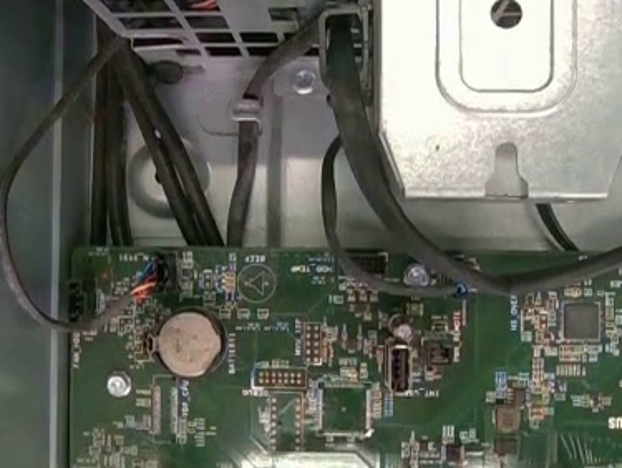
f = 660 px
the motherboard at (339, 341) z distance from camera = 20.8cm
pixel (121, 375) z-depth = 20.8cm
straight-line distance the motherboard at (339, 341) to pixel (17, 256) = 9.8cm
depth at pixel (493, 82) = 12.6cm
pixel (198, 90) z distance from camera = 23.0cm
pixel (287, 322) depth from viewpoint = 20.9cm
